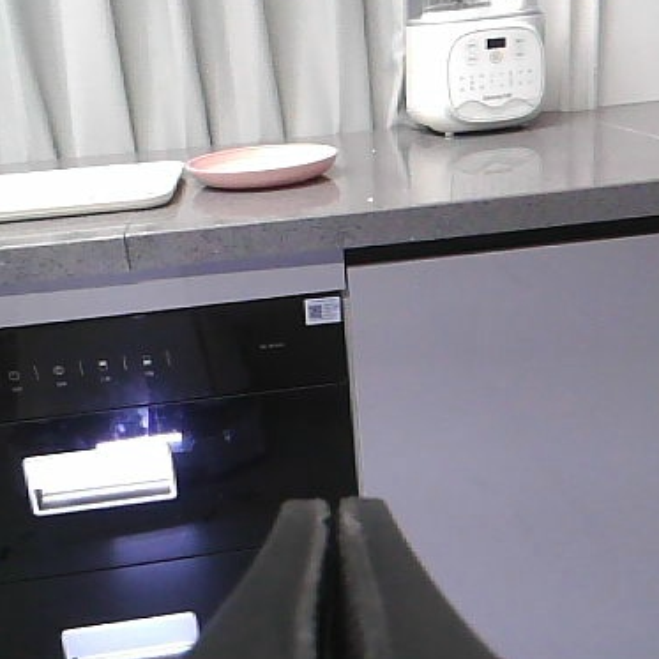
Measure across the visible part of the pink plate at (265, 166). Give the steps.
True span ≈ 18.4 cm
Endpoints: (188, 171), (332, 162)
Span in the image = √((332 − 188)² + (171 − 162)²) = 144 px
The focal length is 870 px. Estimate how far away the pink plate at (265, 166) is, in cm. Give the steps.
Depth = focal length × true span ÷ span in the image = 870 × 18.4 ÷ 144 = 111.2 cm
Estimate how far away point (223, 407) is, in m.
1.009
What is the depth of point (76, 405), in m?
0.987
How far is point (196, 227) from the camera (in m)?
0.923
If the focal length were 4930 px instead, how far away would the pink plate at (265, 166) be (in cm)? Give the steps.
Depth = focal length × true span ÷ span in the image = 4930 × 18.4 ÷ 144 = 629.9 cm
